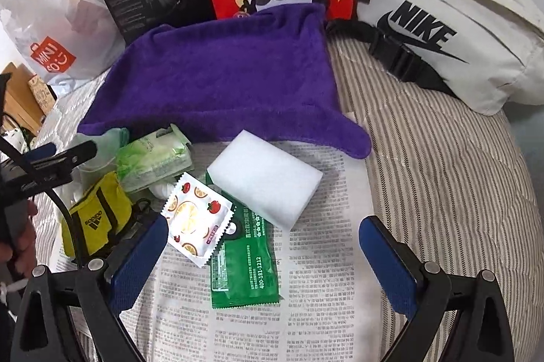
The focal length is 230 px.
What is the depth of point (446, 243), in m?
0.151
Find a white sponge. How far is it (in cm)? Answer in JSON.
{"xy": [253, 170], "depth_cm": 18.1}
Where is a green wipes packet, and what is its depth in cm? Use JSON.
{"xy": [242, 267], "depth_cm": 16.9}
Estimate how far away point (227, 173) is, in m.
0.182
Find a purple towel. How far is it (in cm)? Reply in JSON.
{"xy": [259, 73], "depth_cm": 28.9}
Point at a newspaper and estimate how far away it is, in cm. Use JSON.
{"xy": [322, 332], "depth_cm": 13.2}
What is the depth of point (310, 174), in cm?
17.6
